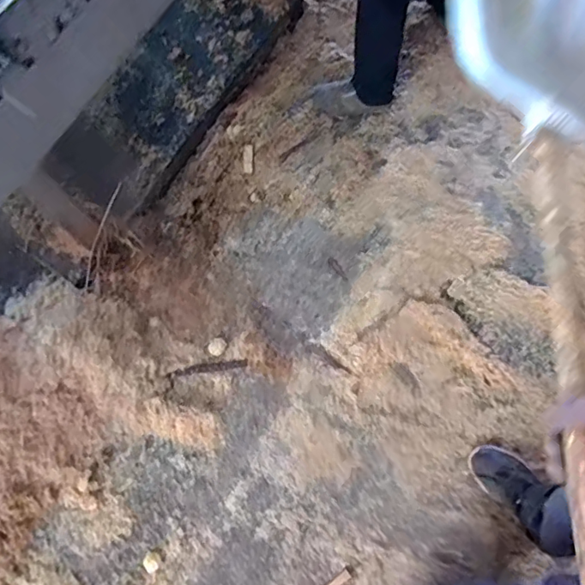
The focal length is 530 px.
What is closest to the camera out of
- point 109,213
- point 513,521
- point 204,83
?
point 513,521

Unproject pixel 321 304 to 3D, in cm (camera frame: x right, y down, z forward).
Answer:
(7.4, 3.0, 137.7)

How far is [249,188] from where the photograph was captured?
1492 mm

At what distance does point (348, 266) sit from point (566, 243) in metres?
0.561

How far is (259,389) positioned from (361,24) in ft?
3.188

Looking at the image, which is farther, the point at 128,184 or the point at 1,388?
the point at 128,184

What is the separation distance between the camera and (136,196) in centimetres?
135.0

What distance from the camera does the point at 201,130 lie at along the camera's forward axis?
1.446 metres

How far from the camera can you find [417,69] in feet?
5.138

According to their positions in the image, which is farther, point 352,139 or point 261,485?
point 352,139

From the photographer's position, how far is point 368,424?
4.200 feet

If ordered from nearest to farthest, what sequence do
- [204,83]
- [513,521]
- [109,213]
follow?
[513,521] < [109,213] < [204,83]

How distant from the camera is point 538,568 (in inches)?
44.92

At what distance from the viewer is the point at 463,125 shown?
1.513 m

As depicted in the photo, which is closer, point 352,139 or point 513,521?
point 513,521

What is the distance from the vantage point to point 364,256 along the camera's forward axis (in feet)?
4.646

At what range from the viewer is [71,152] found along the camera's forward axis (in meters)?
1.240

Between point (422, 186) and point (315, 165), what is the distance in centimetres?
30.1

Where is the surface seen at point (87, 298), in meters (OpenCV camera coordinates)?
(-0.507, 0.014, 1.311)

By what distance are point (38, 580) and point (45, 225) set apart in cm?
79.9

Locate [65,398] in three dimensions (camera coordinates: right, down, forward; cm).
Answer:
(-54.0, 25.2, 126.5)

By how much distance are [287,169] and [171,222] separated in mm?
359

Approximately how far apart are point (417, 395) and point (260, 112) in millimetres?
898
